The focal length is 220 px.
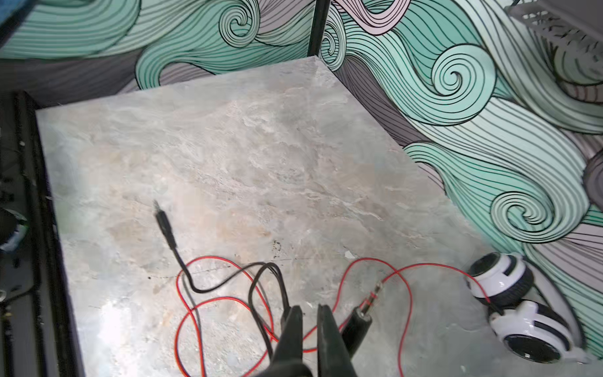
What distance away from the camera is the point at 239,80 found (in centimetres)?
62.8

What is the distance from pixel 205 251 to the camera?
15.32 inches

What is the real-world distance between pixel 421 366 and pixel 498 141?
1.391ft

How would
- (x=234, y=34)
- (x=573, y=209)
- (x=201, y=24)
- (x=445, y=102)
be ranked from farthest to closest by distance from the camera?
(x=234, y=34), (x=201, y=24), (x=445, y=102), (x=573, y=209)

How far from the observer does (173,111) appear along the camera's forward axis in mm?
531

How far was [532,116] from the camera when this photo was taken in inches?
15.24

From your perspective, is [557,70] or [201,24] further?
[201,24]

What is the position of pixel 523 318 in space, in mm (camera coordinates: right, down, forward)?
(348, 190, 337)

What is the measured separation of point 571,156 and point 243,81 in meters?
0.710

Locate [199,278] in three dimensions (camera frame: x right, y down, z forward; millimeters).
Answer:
(-165, 136, 368)

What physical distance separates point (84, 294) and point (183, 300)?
136 mm

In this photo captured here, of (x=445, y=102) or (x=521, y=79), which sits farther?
(x=445, y=102)

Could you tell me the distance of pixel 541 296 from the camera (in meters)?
0.447

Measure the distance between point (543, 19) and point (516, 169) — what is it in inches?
11.29

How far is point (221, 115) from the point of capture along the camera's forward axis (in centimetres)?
55.1

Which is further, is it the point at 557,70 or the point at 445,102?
the point at 445,102

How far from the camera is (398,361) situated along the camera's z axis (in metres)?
0.352

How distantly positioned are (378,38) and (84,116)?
0.702 metres

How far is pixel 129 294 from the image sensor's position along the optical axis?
1.123ft

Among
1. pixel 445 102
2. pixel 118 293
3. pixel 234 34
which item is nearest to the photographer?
pixel 118 293

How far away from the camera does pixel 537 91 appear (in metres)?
0.370

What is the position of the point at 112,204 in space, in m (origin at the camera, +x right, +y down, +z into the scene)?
(-0.330, 0.027, 0.403)

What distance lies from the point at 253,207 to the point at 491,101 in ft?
1.673
